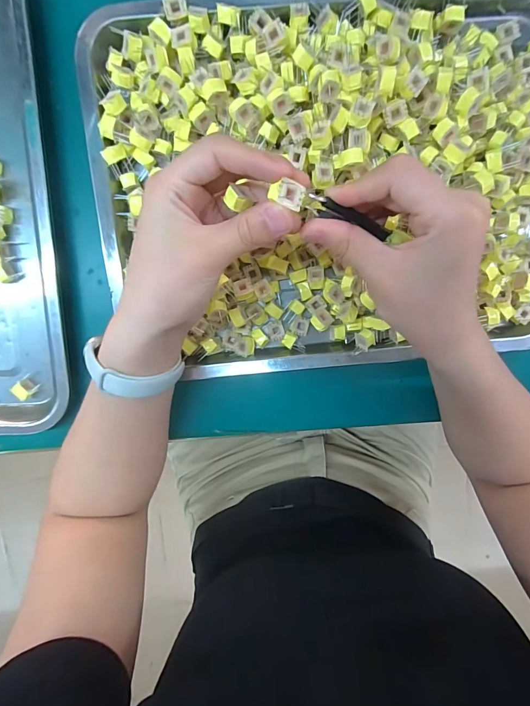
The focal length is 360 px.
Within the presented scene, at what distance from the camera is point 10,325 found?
342 millimetres

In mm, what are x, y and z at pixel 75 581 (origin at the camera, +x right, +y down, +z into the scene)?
(-128, 156, 256)

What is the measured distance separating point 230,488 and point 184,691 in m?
0.280

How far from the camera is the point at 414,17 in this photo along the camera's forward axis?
264 mm

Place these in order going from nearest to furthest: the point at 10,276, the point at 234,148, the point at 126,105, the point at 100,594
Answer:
the point at 234,148, the point at 100,594, the point at 126,105, the point at 10,276

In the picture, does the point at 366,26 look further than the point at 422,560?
No

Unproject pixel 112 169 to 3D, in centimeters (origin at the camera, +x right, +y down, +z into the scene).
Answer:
(-12.1, -14.7, 29.6)

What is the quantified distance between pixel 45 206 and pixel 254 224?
20.7 cm

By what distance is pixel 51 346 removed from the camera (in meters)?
0.332

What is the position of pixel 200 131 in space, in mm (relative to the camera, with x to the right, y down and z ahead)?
(-50, -176, 289)

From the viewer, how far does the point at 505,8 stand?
282 millimetres

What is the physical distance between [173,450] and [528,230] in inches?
20.14

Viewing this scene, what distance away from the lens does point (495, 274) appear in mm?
300

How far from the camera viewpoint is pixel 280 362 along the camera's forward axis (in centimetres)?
32.5

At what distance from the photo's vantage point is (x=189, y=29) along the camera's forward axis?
0.267 m

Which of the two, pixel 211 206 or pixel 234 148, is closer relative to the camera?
pixel 234 148

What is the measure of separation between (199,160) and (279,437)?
0.252m

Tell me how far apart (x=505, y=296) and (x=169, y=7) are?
0.348 meters

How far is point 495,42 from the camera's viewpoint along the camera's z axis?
0.280 metres

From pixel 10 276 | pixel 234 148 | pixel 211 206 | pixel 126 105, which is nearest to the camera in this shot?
pixel 234 148

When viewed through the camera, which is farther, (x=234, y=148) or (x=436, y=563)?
(x=436, y=563)

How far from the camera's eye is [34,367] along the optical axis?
13.55 inches

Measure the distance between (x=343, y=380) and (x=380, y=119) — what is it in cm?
21.5
